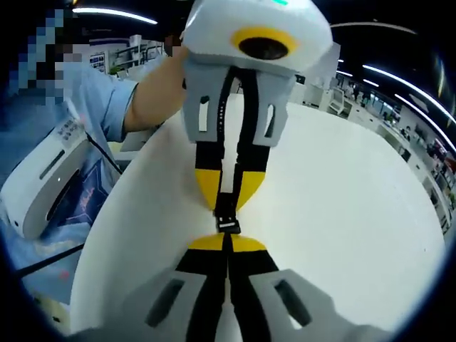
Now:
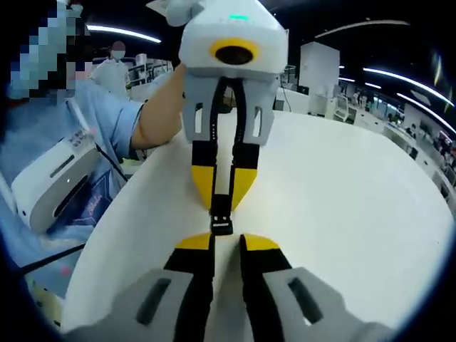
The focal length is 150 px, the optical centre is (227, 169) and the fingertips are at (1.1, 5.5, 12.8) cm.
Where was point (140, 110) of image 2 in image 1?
[134, 90]
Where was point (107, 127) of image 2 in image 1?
[98, 111]
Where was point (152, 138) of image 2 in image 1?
[145, 120]
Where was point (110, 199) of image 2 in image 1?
[103, 191]
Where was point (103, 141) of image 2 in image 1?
[93, 127]
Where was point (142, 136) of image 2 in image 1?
[135, 118]
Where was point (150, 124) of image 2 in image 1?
[144, 106]
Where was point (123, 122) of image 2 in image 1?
[115, 103]
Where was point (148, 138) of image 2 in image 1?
[141, 120]
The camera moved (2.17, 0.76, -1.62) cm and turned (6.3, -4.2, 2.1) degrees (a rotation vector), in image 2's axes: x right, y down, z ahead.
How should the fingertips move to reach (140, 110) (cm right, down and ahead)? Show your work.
In image 1: (134, 90)
Lens distortion: too large to triangulate
Estimated depth ≈ 22.5 cm
Right of the camera ≈ -15.8 cm
Down from the camera ≈ -10.8 cm
Offset = (right, down, depth) − fingertips = (-15.8, -10.8, 22.5) − (1.1, 5.5, 12.8) = (-16.9, -16.3, 9.7) cm
Is that point where the fingertips would close? no
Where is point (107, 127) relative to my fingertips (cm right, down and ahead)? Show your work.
In image 1: (98, 111)
Lens distortion: too large to triangulate
Estimated depth ≈ 19.5 cm
Right of the camera ≈ -21.3 cm
Down from the camera ≈ -7.3 cm
Offset = (right, down, depth) − fingertips = (-21.3, -7.3, 19.5) − (1.1, 5.5, 12.8) = (-22.4, -12.8, 6.7) cm
Is that point where the fingertips would close? no
